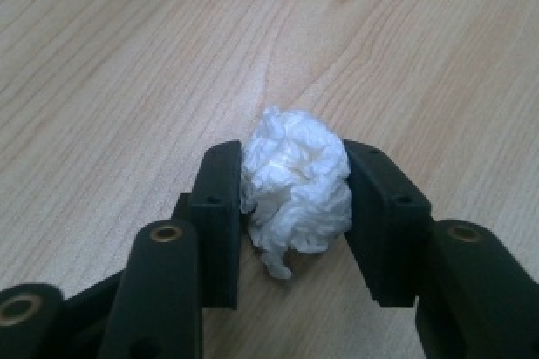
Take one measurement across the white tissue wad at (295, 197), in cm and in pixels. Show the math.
True size ~ 3.3 cm
Opposite edges: (295, 110), (295, 250)
Size in the image = 250 - 110 = 140 px
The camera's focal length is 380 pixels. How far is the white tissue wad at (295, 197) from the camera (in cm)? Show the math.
Distance = focal length * true size / size in the image = 380 * 3.3 / 140 = 9.0 cm
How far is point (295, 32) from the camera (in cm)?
13.5
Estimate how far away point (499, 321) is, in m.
0.05
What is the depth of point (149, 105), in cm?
12.2
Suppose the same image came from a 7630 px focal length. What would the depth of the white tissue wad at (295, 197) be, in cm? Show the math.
Distance = focal length * true size / size in the image = 7630 * 3.3 / 140 = 179.8 cm
